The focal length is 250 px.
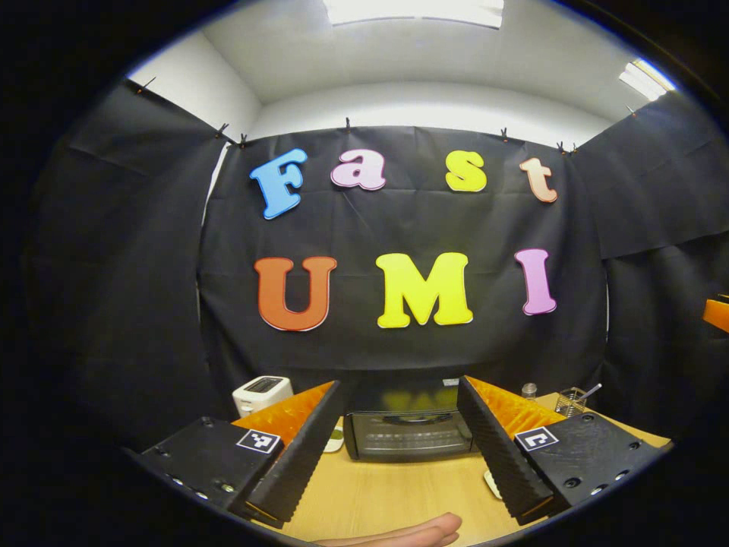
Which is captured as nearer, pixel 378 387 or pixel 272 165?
pixel 378 387

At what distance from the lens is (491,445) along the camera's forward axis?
0.066m

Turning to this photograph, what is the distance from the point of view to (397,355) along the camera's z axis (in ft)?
2.399

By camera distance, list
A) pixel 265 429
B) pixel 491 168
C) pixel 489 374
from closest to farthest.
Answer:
pixel 265 429 → pixel 489 374 → pixel 491 168

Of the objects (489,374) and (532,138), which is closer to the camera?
(489,374)

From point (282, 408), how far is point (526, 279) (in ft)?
2.849

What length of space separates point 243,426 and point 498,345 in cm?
81.7

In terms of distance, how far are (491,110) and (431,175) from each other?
0.838 m

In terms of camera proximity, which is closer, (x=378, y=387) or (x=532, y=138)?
(x=378, y=387)

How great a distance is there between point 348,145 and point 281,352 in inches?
36.72

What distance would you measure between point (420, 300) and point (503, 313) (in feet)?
0.965

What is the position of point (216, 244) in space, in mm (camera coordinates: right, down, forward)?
(-574, -127, 799)

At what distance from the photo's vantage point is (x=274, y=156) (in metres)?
0.887

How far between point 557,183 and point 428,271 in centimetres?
81.4

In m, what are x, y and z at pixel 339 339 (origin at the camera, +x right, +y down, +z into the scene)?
(-0.084, 0.240, 0.761)

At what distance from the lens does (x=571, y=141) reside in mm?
858

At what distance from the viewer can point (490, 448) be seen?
0.066 meters

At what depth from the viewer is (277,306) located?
79.4 cm

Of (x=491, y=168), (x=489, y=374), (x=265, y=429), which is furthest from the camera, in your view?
(x=491, y=168)

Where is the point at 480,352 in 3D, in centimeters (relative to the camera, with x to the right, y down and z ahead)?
(37.5, 30.0, 69.6)

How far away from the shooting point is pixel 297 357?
2.490 ft

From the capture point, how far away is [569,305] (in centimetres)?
67.7

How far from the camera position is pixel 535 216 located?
0.772 metres
